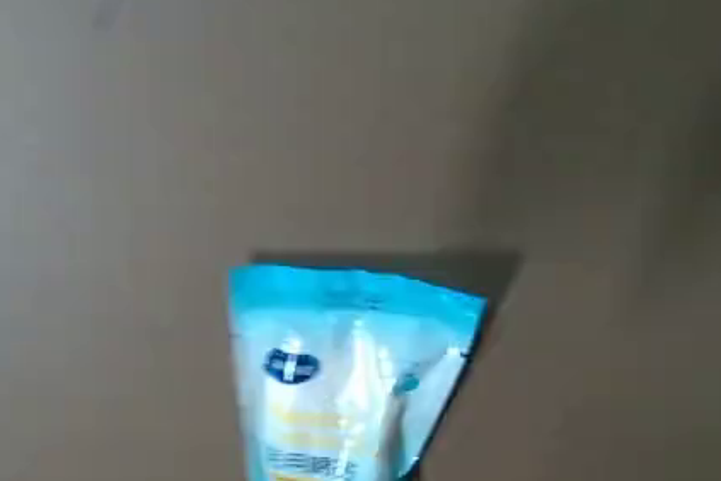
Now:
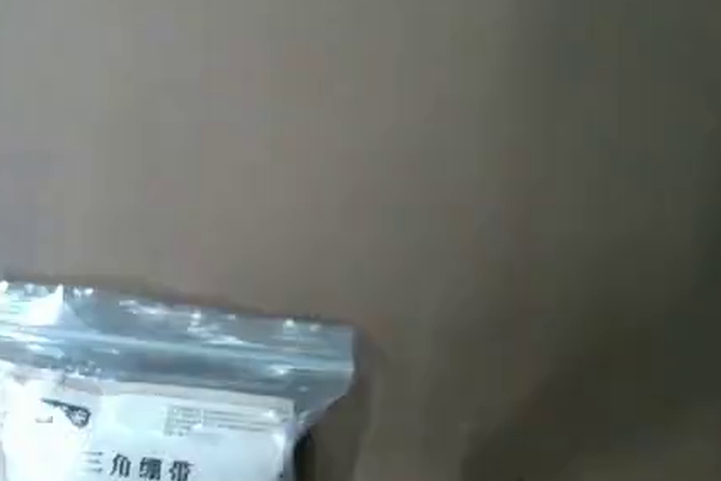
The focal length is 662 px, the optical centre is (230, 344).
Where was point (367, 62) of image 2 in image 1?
out of view
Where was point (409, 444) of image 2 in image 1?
out of view
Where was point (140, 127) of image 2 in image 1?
out of view
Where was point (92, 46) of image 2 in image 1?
out of view
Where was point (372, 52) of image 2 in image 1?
out of view
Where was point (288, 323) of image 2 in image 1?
out of view
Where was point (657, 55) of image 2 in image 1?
out of view
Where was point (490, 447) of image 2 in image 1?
out of view
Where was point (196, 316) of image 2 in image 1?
out of view
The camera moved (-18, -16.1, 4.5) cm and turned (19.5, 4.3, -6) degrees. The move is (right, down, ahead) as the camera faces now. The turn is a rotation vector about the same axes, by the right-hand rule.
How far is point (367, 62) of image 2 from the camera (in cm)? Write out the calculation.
Same point in image 1: out of view, so can't triangulate
Estimated depth ≈ 15.0 cm
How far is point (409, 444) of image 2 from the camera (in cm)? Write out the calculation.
Same point in image 1: out of view, so can't triangulate
Estimated depth ≈ 16.8 cm
